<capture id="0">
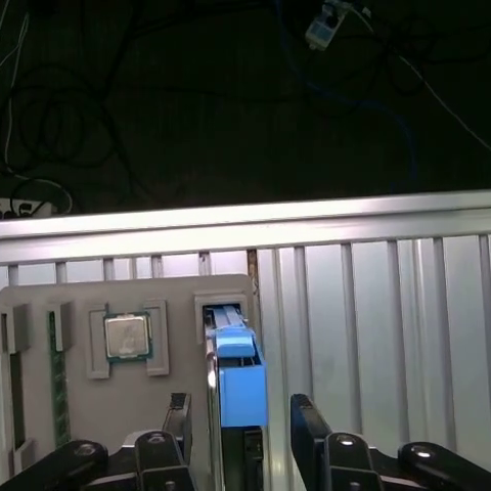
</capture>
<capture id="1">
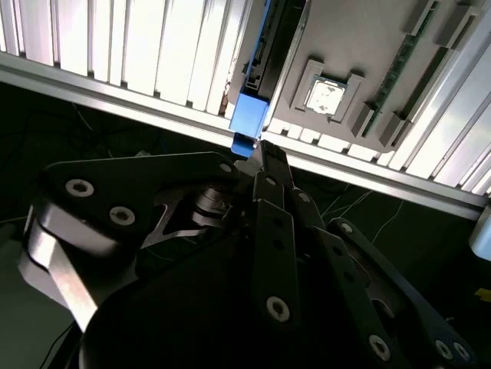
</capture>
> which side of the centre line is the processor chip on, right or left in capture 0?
left
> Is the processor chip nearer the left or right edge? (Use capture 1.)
right
